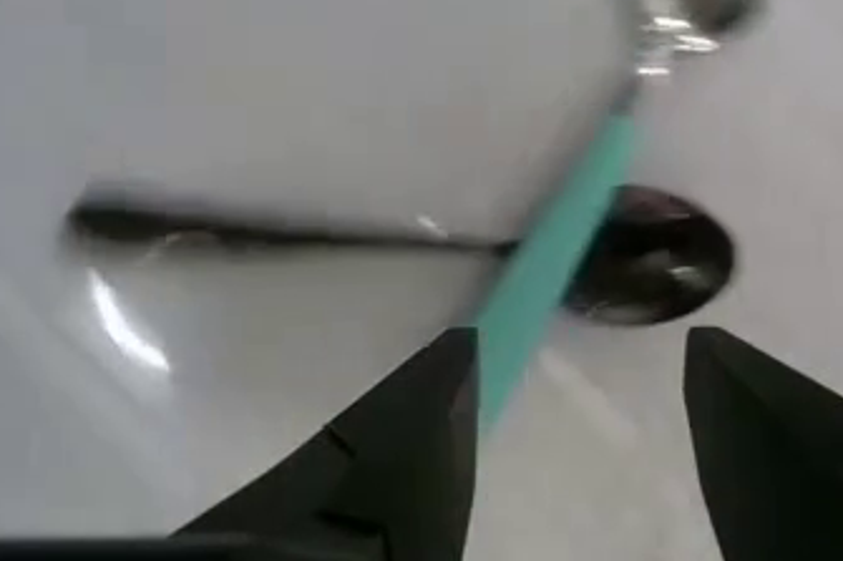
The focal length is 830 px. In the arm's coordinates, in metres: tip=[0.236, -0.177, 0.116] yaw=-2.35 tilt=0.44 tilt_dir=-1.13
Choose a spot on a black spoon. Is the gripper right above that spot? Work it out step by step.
Black spoon: at (660, 260)
Going straight down, the gripper lands at: (497, 324)
Gap right in the picture ≈ 0.046 m
Gap up in the picture ≈ 0.017 m
Picture right, in the arm's axes = (cos(yaw), sin(yaw)) = (cos(-2.35), sin(-2.35)) = (-0.703, -0.711)
Picture up, in the arm's axes = (-sin(yaw), cos(yaw)) = (0.711, -0.703)
Move = gap right × picture right + gap up × picture up = 0.046 × (-0.703, -0.711) + 0.017 × (0.711, -0.703) = (-0.020, -0.045) m
Target = tip + move = (0.236, -0.177) + (-0.020, -0.045) = (0.216, -0.222) m
Length of the move = √((-0.020)² + (-0.045)²) = 0.049 m
Lined up (within 0.02 m)? 0.049 ≥ 0.02, so no
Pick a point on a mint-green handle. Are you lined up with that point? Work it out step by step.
Mint-green handle: at (542, 265)
Going straight down, the gripper lands at: (497, 324)
Gap right in the picture ≈ 0.013 m
Gap up in the picture ≈ 0.015 m
Picture right, in the arm's axes = (cos(yaw), sin(yaw)) = (cos(-2.35), sin(-2.35)) = (-0.703, -0.711)
Picture up, in the arm's axes = (-sin(yaw), cos(yaw)) = (0.711, -0.703)
Move = gap right × picture right + gap up × picture up = 0.013 × (-0.703, -0.711) + 0.015 × (0.711, -0.703) = (0.002, -0.020) m
Target = tip + move = (0.236, -0.177) + (0.002, -0.020) = (0.238, -0.197) m
Length of the move = √(0.002² + (-0.020)²) = 0.02010 m
Lined up (within 0.02 m)? 0.02010 ≥ 0.02, so no
